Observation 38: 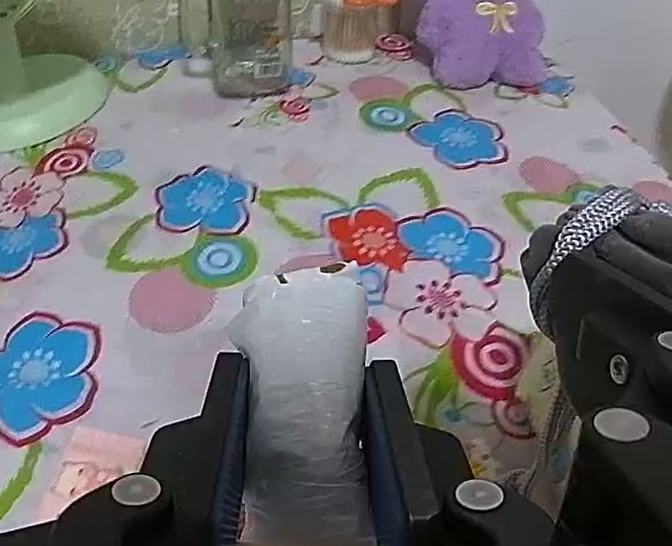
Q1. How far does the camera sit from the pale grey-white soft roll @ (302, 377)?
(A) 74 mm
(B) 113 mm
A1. B

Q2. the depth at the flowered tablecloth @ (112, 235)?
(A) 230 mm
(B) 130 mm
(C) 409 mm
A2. C

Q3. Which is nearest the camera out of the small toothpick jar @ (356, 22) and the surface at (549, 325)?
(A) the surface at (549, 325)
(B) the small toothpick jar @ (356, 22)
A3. A

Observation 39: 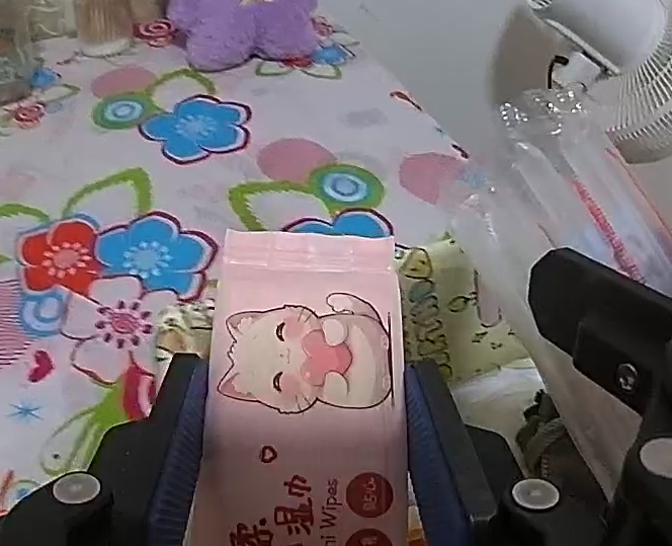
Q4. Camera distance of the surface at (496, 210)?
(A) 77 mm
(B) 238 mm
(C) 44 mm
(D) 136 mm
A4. D

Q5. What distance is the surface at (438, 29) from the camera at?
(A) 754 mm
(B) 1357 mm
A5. A

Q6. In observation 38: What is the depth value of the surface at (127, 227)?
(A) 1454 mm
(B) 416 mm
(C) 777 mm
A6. B

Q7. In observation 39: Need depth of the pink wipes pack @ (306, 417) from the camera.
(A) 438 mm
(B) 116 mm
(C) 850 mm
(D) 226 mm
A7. B

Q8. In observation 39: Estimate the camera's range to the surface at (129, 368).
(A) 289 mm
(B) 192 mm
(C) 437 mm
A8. A

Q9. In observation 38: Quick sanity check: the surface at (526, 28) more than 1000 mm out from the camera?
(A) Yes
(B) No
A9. B

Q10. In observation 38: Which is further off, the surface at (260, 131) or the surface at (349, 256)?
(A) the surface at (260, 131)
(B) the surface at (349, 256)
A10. A

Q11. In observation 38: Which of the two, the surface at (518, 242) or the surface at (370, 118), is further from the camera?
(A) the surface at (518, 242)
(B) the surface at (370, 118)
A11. B

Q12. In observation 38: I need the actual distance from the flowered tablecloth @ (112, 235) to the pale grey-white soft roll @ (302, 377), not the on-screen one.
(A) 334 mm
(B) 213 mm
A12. A

